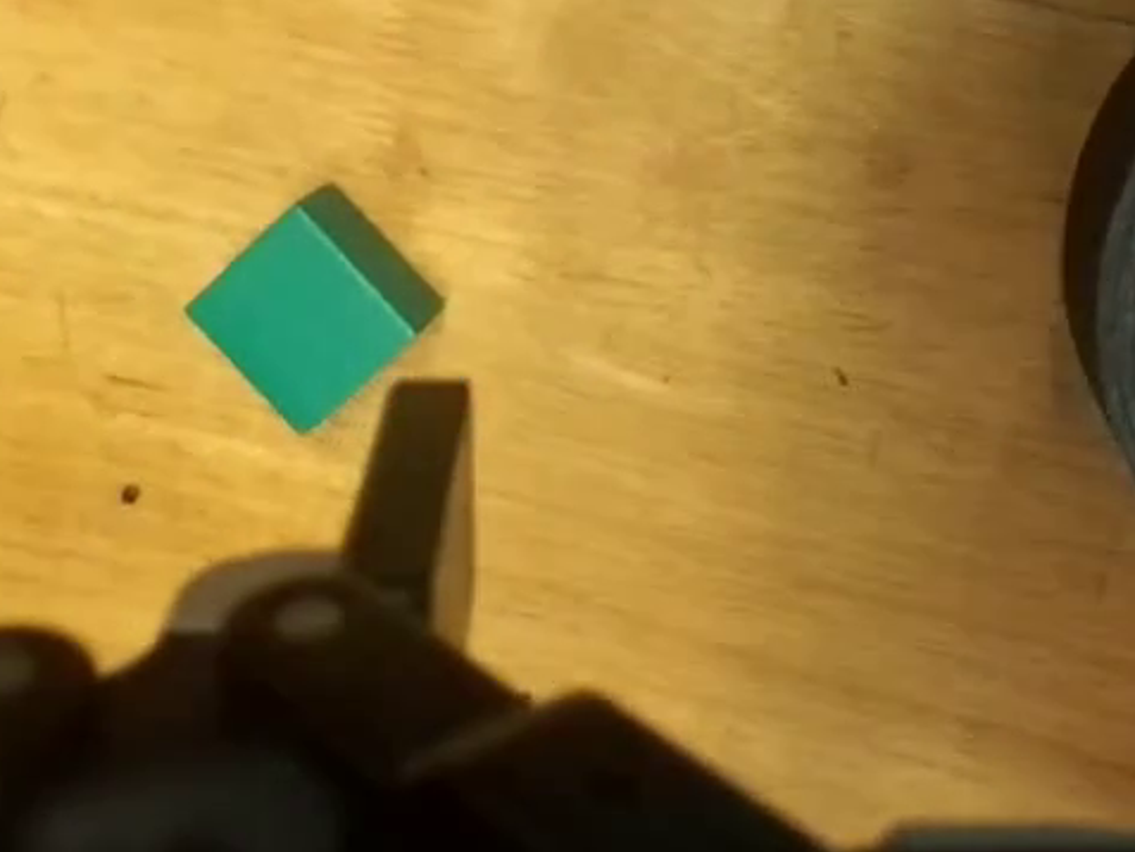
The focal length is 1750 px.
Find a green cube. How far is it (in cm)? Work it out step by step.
Pixel: (308, 310)
Endpoints: (244, 375), (390, 239)
Span in pixels = √((390 − 244)² + (375 − 239)²) = 200 px
Physical span ≈ 3.8 cm
Distance from the camera = focal length × physical span ÷ span in pixels = 1750 × 3.8 ÷ 200 = 33.2 cm
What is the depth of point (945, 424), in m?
0.339
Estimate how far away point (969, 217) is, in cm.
33.0
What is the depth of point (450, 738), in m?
0.096
